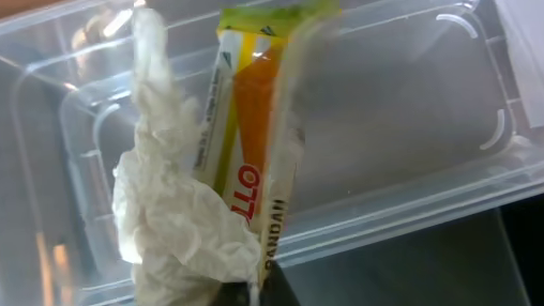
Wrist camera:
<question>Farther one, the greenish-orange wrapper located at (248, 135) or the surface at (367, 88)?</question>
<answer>the surface at (367, 88)</answer>
